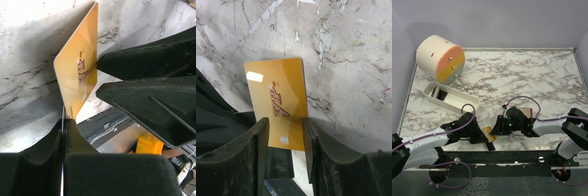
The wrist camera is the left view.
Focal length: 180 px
L/R of the card located at (79, 73) w.r.t. gripper - Right
jaw tips to the card located at (79, 73) forward along the gripper's axis - 1.7 centimeters
